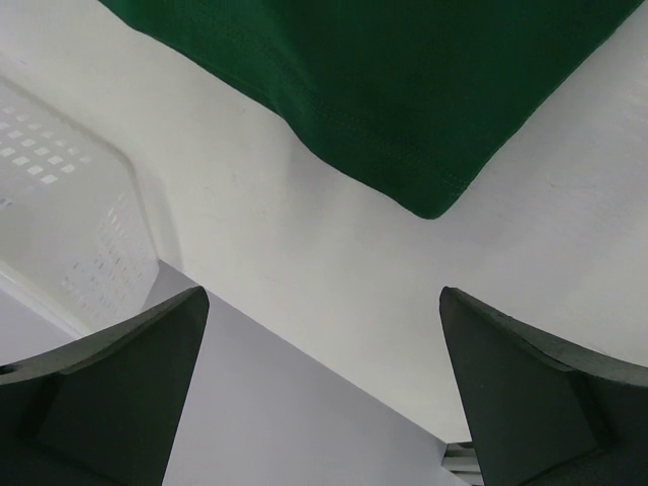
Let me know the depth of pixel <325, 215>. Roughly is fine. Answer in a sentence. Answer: Pixel <325, 215> sits about 8 inches away.
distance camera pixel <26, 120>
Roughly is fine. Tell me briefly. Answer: Roughly 10 inches.
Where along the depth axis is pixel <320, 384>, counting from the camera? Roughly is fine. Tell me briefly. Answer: 19 inches or so.
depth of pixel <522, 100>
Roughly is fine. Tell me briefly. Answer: Somewhere near 5 inches.
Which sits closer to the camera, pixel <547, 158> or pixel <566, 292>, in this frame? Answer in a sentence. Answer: I'd say pixel <547, 158>.
